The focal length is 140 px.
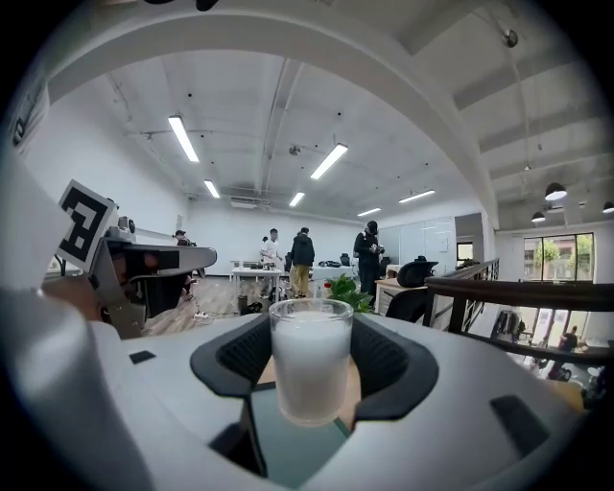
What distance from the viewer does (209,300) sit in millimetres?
2881

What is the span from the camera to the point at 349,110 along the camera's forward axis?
2.087 meters

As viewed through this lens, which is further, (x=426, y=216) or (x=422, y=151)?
(x=426, y=216)

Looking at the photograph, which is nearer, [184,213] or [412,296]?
[412,296]

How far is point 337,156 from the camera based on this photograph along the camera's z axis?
2.358 meters

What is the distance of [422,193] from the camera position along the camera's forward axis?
362.9 centimetres

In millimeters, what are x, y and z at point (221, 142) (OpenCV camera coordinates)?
(-2033, -2342, 2641)

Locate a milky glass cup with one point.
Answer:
(308,359)

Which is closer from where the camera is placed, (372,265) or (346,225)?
(372,265)

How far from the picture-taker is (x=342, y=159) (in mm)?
3674

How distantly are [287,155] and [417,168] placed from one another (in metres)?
3.895

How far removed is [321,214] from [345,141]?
153.93 inches

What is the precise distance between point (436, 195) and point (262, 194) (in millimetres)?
6692

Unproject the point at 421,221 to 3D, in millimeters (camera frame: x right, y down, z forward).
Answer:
(4262, -864, 4678)

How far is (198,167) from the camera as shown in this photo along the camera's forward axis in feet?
11.112

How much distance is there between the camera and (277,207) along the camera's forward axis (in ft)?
20.187

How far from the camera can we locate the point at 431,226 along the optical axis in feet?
14.212

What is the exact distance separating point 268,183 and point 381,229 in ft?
17.678
